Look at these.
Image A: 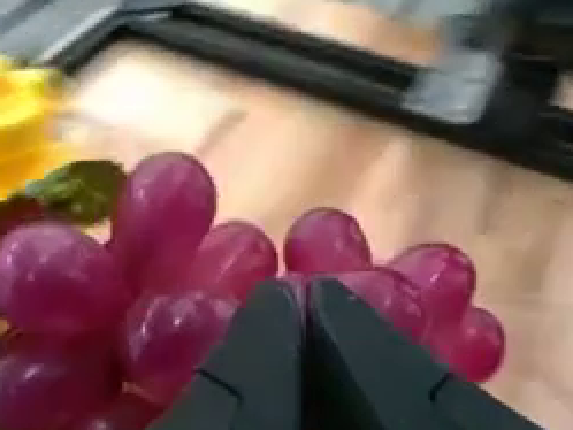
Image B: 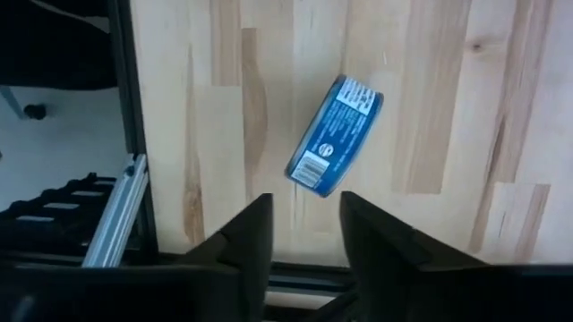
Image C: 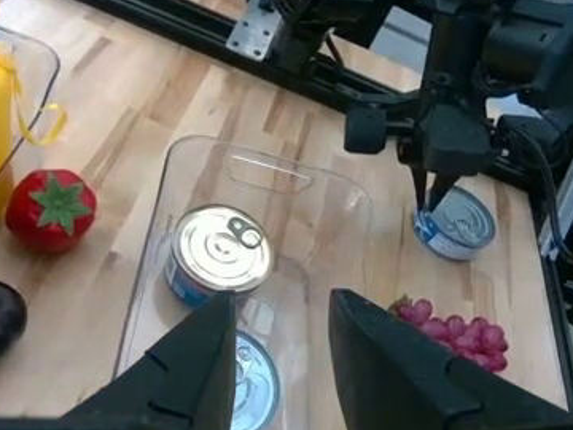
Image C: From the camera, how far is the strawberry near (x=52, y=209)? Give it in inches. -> 14.5
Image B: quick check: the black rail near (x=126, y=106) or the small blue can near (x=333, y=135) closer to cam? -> small blue can
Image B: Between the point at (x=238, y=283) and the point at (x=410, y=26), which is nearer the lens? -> point at (x=238, y=283)
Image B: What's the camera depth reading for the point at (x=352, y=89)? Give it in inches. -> 7.1
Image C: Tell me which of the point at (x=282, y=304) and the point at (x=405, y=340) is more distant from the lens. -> point at (x=282, y=304)
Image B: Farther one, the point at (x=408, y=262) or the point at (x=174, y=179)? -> point at (x=174, y=179)
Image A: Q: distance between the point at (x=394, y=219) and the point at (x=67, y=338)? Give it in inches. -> 17.2
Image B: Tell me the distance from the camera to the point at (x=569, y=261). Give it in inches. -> 10.2
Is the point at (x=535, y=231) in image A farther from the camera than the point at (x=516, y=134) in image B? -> yes
